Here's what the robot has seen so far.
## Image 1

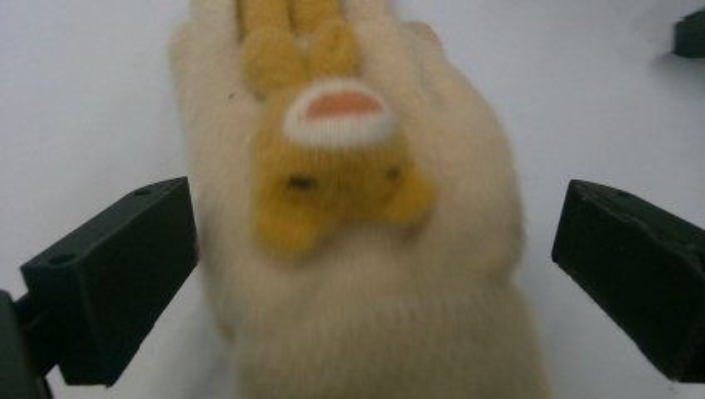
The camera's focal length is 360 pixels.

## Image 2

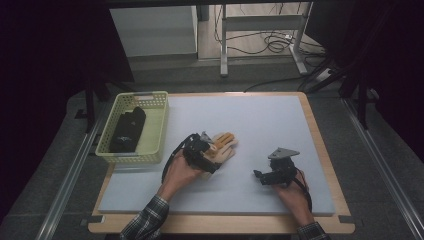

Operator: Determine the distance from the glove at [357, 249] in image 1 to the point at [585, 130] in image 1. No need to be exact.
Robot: 0.12 metres.
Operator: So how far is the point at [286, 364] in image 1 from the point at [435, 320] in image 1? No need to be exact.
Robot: 0.03 metres.
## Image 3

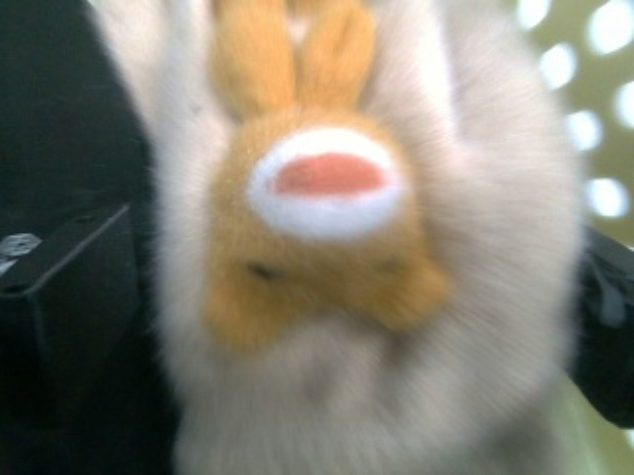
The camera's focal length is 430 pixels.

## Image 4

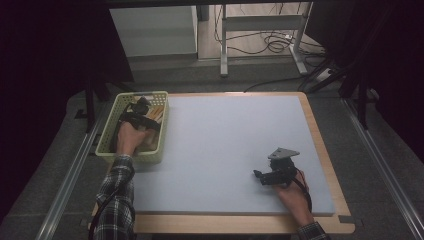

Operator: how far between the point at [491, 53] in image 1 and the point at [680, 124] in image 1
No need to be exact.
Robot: 0.08 metres.
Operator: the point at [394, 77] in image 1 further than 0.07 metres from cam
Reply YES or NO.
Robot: YES.
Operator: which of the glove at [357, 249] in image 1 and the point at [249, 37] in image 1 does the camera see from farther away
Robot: The point at [249, 37] in image 1.
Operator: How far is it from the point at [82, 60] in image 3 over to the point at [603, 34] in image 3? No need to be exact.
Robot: 0.11 metres.
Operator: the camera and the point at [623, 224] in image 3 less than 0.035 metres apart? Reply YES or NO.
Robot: NO.
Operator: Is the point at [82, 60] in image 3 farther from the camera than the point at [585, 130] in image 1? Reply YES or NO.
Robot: NO.
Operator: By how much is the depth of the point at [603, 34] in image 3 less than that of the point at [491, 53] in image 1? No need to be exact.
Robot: 0.07 metres.
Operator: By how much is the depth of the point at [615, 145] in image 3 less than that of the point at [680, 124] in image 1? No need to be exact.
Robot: 0.06 metres.
